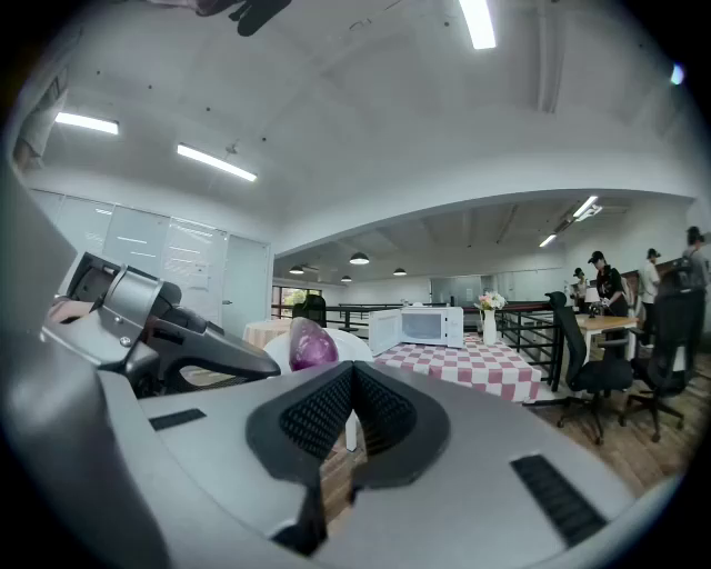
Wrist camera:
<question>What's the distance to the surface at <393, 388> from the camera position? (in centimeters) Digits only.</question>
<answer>7.4</answer>
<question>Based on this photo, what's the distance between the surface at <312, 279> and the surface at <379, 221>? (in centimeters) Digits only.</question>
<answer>443.0</answer>
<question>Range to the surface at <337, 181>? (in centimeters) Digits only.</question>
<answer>278.5</answer>
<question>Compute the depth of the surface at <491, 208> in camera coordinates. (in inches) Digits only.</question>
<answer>116.3</answer>
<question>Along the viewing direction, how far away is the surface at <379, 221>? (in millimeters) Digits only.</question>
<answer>2225</answer>
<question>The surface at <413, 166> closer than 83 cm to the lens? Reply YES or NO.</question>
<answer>NO</answer>
